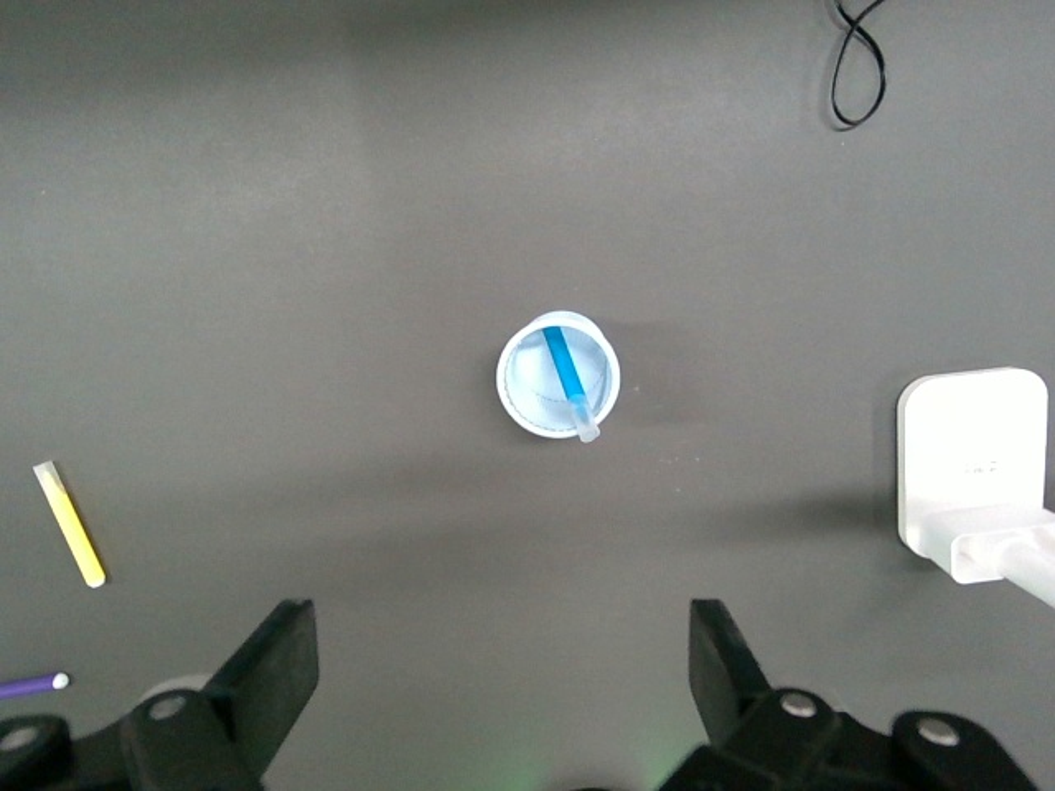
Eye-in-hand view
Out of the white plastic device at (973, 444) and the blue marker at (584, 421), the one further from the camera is the white plastic device.
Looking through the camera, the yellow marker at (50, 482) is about 61.3 centimetres away.
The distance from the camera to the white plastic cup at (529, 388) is 56.2 centimetres.
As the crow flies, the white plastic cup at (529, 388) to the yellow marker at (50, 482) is 47.8 centimetres.
